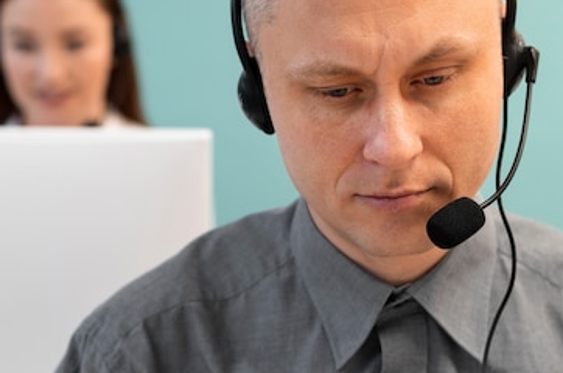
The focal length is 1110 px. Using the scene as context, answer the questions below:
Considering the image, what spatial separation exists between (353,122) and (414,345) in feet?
0.77

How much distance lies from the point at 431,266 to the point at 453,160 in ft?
0.52

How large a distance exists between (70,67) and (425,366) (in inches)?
64.8

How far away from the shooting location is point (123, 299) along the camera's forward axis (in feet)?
3.48

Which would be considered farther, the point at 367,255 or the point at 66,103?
the point at 66,103

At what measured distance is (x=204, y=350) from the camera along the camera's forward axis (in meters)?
1.08

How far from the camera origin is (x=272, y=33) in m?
0.98

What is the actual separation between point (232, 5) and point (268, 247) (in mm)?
271

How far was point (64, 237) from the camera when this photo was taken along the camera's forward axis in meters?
1.02

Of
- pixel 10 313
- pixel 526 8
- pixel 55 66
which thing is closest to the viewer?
pixel 10 313

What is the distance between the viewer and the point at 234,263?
3.76 feet

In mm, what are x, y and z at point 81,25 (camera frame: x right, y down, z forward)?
(-459, -370, 2521)

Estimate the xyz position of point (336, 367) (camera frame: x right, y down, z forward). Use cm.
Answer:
(5, 17, 105)

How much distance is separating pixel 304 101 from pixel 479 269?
0.87 feet

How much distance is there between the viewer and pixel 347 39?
0.92 meters

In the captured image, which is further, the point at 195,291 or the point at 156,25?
the point at 156,25

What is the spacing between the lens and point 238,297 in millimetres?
1121

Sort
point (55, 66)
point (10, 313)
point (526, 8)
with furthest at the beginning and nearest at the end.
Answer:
point (526, 8)
point (55, 66)
point (10, 313)

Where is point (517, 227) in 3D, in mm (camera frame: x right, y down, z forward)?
(248, 43, 1179)

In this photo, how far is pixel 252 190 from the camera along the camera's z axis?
3407mm

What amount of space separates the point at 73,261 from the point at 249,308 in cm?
19

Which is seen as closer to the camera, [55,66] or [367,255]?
[367,255]

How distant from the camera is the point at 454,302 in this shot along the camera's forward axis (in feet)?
3.49
